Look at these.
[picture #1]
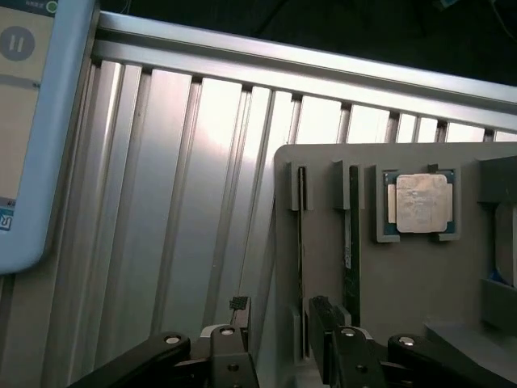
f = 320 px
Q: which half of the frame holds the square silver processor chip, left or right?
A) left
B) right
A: B) right
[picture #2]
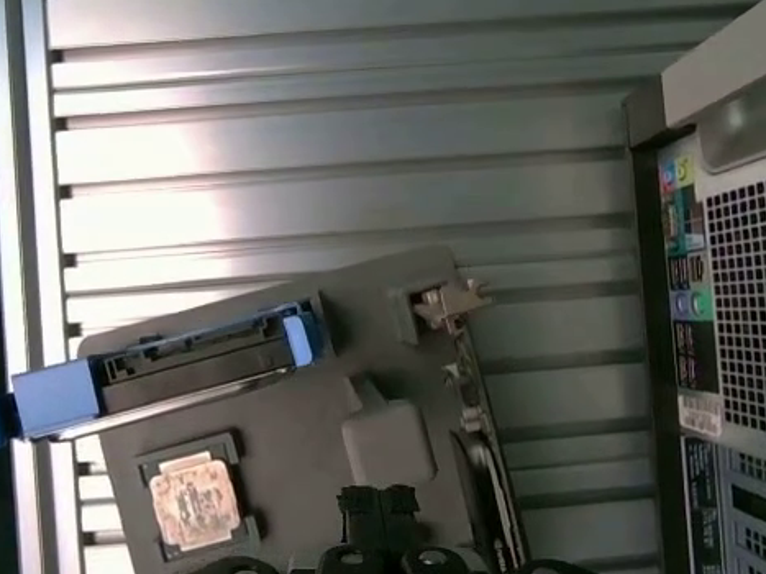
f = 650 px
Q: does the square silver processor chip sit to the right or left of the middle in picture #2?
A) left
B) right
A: A) left
